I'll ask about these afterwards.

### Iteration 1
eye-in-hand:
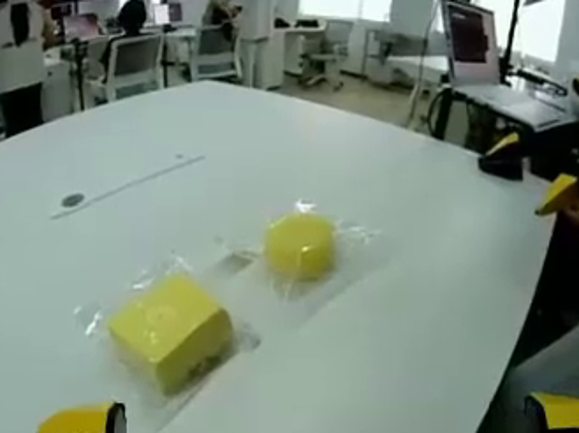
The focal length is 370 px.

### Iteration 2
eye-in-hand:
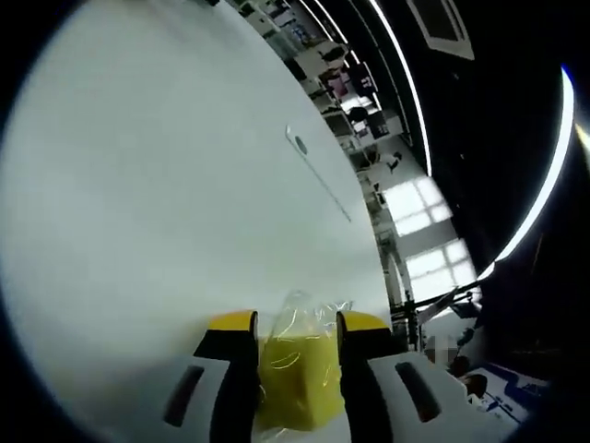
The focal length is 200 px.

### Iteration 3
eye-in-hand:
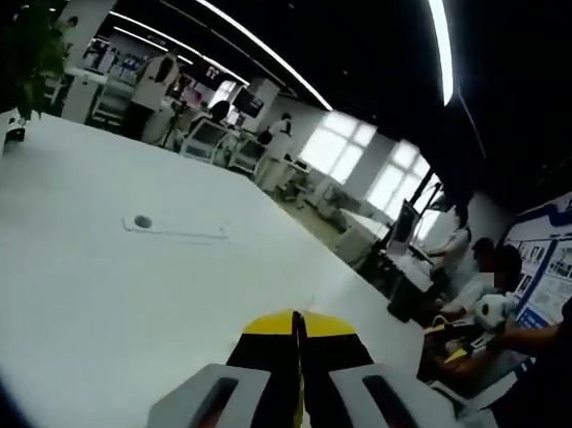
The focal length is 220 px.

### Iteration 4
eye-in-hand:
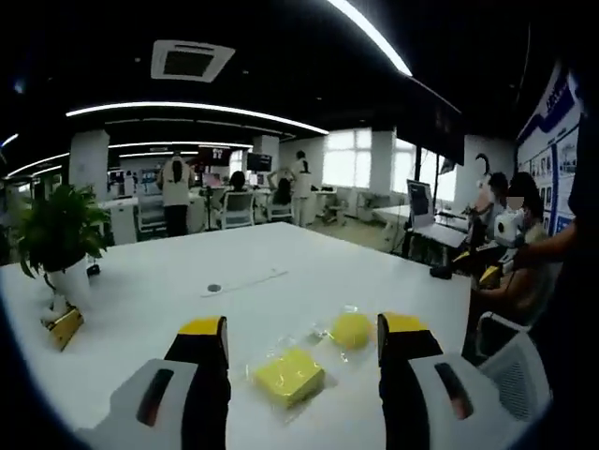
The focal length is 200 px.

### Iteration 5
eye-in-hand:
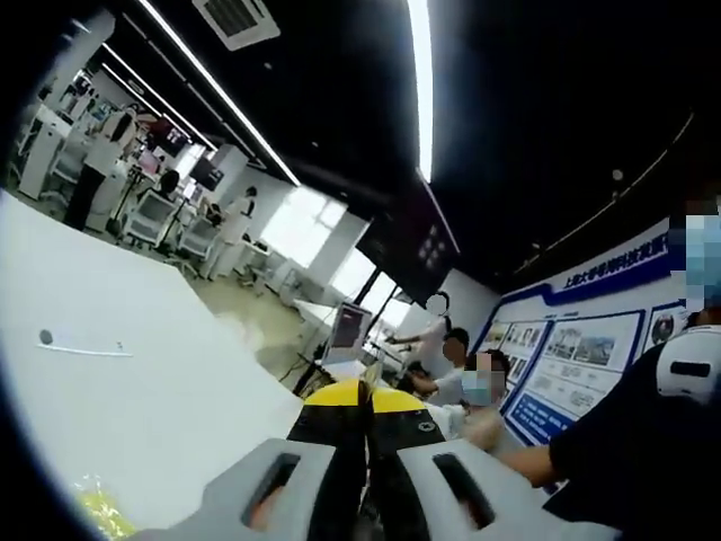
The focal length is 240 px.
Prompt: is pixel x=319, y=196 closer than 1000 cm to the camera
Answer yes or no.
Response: Yes.

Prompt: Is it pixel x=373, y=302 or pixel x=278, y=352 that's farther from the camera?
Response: Pixel x=373, y=302.

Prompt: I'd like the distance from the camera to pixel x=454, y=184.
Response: 268.2 cm.

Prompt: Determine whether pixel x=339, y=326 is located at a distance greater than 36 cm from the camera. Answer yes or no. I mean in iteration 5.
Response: Yes.

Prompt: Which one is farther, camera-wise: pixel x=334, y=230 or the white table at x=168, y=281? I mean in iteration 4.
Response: Pixel x=334, y=230.

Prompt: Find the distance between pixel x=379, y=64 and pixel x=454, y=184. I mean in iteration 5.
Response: 168.1 cm.

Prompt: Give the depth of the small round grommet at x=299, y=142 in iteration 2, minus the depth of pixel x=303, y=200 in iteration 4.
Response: -349.2 cm.

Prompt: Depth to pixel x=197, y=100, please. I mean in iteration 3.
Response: 278.4 cm.

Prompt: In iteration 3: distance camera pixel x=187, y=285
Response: 32.5 cm.

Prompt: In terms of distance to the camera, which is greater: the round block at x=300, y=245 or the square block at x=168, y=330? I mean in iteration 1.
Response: The round block.

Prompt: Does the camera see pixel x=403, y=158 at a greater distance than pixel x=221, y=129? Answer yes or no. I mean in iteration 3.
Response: Yes.

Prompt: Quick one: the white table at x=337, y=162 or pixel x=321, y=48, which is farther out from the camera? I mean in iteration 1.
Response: Pixel x=321, y=48.

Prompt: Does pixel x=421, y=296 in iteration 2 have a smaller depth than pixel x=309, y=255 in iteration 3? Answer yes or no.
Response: No.

